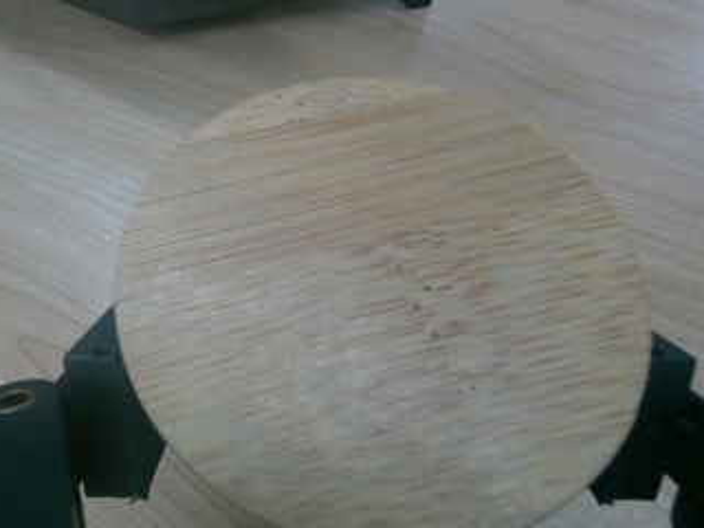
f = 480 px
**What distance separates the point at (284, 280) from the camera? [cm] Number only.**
6

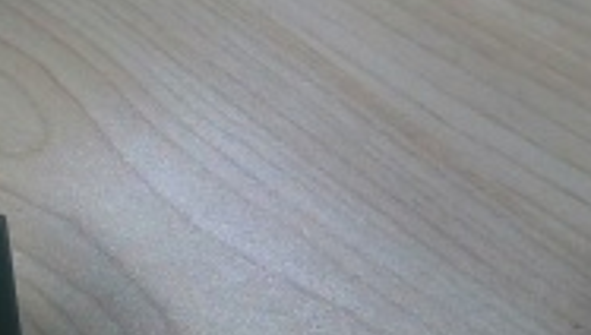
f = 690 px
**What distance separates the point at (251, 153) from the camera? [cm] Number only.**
10

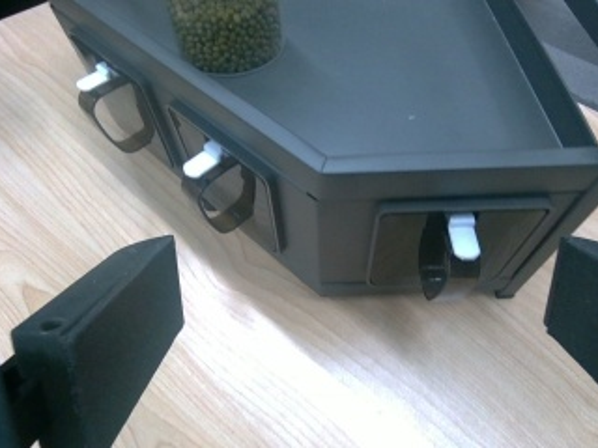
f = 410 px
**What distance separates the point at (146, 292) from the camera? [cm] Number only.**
8

